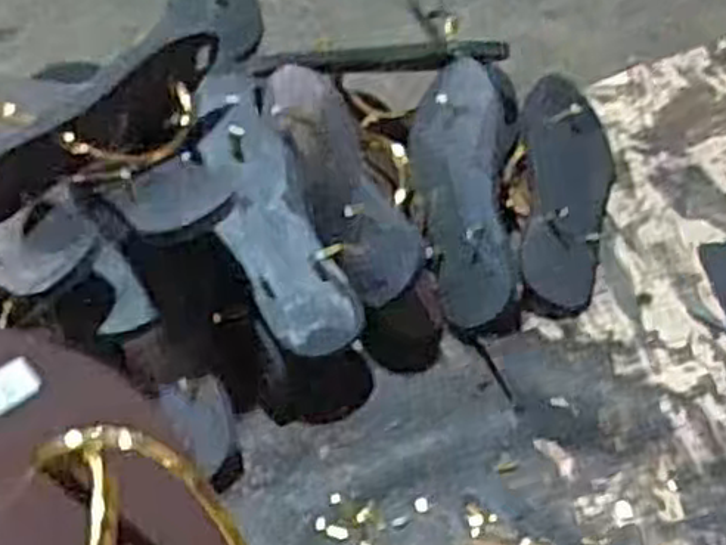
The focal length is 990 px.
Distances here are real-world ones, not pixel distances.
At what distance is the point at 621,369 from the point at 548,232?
0.465 feet

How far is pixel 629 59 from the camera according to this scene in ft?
3.313

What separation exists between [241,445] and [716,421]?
0.366 m

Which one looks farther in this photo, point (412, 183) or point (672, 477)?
point (412, 183)

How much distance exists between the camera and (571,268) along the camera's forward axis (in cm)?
83.9

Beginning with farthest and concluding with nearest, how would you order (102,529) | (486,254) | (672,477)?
(486,254), (672,477), (102,529)

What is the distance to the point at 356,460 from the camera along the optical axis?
760 millimetres

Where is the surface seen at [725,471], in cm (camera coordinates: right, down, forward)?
(27.2, 15.0, 71.9)

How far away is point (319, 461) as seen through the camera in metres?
0.764

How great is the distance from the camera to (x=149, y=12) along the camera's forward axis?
45.18 inches

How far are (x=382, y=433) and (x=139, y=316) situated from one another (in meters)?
0.199

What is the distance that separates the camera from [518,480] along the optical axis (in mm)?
745

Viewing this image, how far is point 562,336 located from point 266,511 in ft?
0.890

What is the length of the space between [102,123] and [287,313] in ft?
0.649

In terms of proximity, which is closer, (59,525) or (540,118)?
(59,525)

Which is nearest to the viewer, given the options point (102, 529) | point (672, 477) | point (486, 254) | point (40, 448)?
point (102, 529)

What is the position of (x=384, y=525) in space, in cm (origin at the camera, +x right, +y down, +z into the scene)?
(1.6, 18.4, 73.0)

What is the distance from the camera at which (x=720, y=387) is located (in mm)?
757

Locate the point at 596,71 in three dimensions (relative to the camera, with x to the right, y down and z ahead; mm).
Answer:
(240, -207, 1002)

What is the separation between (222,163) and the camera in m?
0.829

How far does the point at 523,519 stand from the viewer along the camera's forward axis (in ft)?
2.399

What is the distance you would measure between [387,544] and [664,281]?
0.328m
